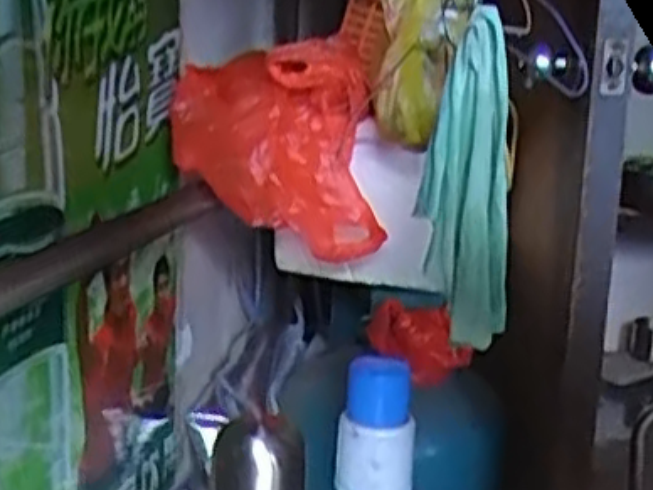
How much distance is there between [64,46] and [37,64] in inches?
2.18

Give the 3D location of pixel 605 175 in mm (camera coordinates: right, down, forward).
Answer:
(324, -80, 1120)

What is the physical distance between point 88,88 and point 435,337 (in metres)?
0.528

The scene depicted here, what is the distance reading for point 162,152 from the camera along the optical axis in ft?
3.982

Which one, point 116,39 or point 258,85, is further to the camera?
point 258,85

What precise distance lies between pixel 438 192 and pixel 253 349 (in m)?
0.620

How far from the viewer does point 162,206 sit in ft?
3.675

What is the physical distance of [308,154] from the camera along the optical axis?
1.159 meters

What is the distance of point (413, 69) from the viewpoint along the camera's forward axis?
108.4 cm

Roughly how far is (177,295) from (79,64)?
17.64 inches

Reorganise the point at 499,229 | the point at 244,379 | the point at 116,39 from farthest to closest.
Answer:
the point at 244,379 > the point at 116,39 > the point at 499,229

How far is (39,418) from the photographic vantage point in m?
0.940

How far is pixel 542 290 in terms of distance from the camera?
4.373 feet

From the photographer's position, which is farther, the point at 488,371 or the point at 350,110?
the point at 488,371

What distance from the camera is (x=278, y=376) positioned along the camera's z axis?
1491 millimetres

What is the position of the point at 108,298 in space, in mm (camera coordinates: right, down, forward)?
(-241, 60, 1078)

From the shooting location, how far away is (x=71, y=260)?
87.2 centimetres

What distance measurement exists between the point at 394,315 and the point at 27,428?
0.500 meters

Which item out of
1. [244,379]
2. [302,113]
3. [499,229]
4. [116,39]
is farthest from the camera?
[244,379]

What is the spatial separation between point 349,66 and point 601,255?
0.378 metres

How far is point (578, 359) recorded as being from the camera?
112.9 cm

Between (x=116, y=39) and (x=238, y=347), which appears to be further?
(x=238, y=347)

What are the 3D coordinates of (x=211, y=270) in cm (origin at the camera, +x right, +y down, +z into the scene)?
(-18.1, 4.0, 152.3)
